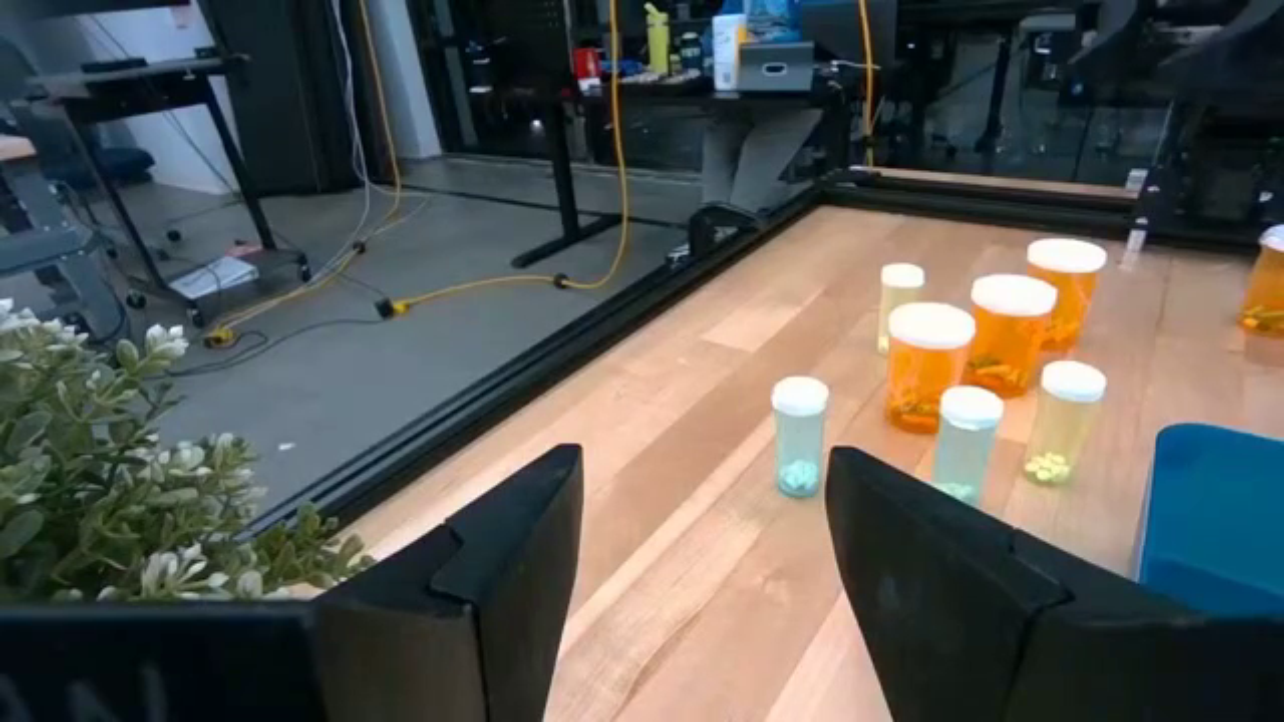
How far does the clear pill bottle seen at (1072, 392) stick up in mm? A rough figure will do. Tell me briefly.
It's 66 millimetres tall.

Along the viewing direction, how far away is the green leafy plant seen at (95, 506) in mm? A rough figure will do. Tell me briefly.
The depth is 151 millimetres.

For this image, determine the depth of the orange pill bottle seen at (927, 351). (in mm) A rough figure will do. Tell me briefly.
It's 349 millimetres away.

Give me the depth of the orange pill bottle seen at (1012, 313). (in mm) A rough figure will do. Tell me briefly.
Roughly 374 millimetres.

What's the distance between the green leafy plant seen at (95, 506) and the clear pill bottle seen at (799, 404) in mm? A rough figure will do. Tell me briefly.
I'd say 258 millimetres.

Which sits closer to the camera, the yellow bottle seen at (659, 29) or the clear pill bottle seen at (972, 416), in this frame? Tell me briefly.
The clear pill bottle is the nearer one.

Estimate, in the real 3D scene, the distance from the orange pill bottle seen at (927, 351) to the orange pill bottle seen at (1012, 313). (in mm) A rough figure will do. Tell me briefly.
I get 69 millimetres.

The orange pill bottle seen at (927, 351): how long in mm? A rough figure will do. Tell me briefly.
My estimate is 74 millimetres.

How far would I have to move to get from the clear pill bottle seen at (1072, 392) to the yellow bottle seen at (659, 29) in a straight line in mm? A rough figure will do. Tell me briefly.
It's about 2448 millimetres.

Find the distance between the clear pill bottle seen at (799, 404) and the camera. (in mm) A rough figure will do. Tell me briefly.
Looks like 311 millimetres.

